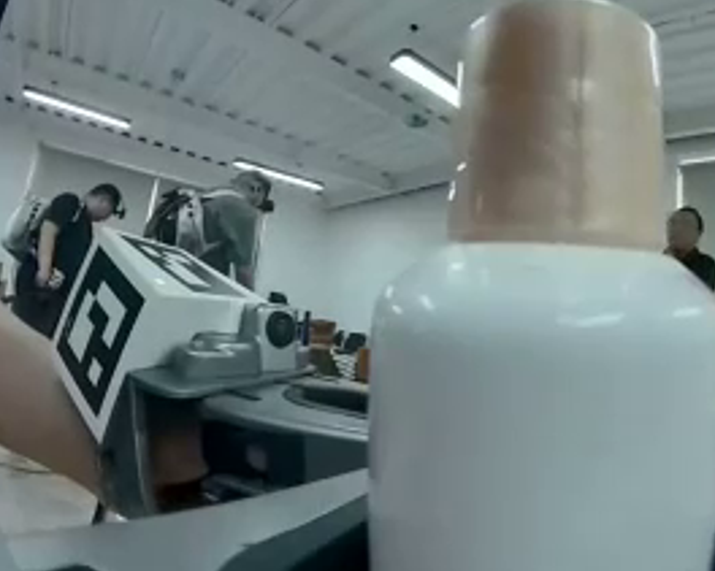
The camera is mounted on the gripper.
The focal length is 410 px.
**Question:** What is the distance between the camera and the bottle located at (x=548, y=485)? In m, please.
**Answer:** Roughly 0.05 m from the viewpoint.

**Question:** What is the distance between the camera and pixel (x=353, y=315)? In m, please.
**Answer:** Roughly 5.85 m from the viewpoint.

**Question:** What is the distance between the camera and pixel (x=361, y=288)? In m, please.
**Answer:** Roughly 5.80 m from the viewpoint.

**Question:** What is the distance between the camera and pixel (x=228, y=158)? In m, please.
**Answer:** Roughly 5.85 m from the viewpoint.

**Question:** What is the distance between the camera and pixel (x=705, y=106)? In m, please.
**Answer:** Roughly 2.55 m from the viewpoint.

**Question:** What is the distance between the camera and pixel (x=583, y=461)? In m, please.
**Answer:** Roughly 0.05 m from the viewpoint.

